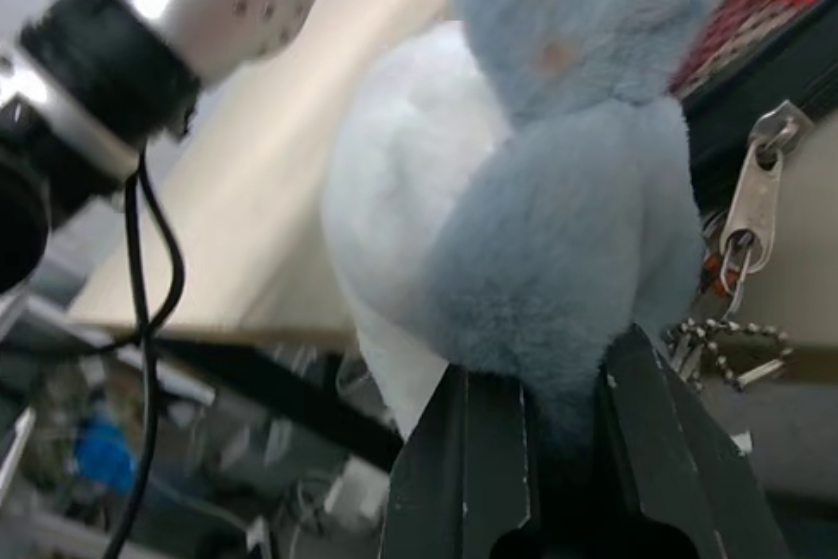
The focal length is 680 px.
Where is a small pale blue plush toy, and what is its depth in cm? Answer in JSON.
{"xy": [506, 250], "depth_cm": 7.1}
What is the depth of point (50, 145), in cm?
23.6
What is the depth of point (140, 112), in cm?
24.3
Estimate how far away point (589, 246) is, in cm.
7.1
